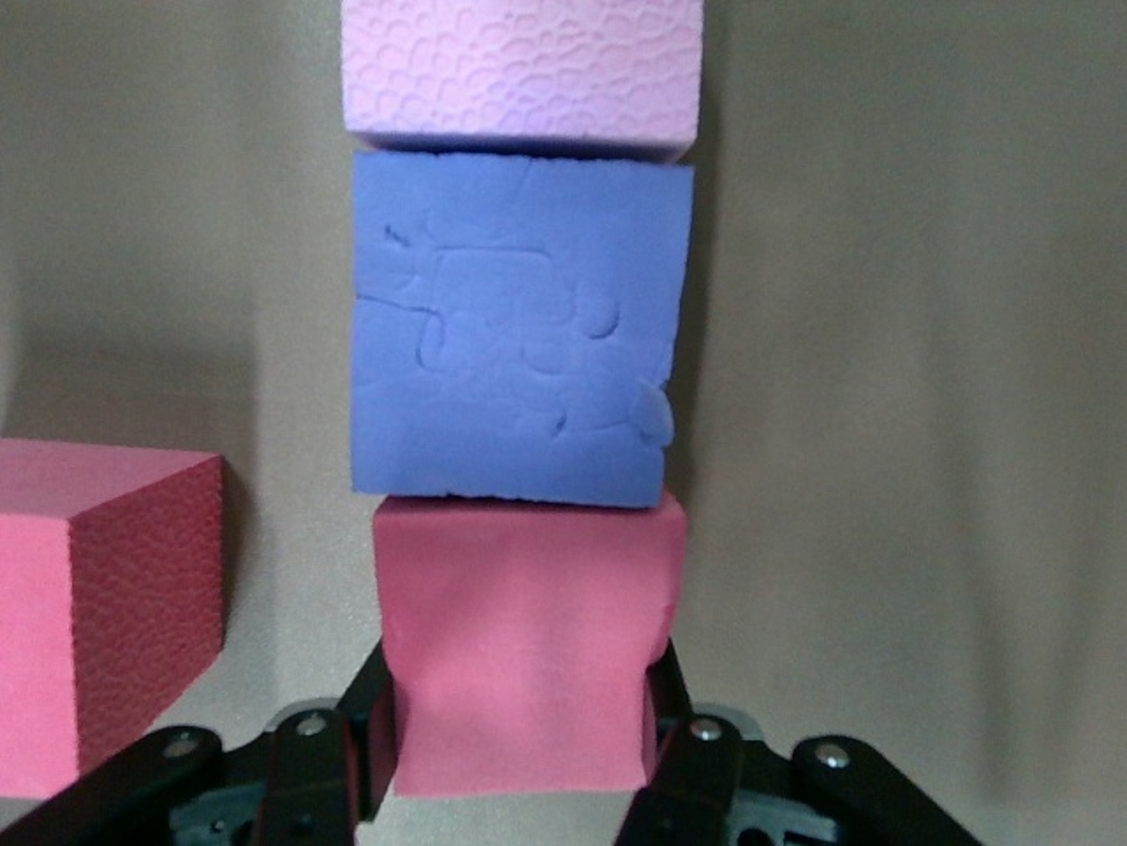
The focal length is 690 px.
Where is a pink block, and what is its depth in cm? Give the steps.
Pixel: (530, 612)
Edge pixels: (387, 647), (663, 645)
Apparent size = sqrt((663 - 387)^2 + (647 - 645)^2) = 276 px
True size ≈ 5.3 cm
Depth = focal length * true size / apparent size = 690 * 5.3 / 276 = 13.2 cm
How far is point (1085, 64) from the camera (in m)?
0.17
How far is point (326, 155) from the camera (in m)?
0.17
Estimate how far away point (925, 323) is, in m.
0.18
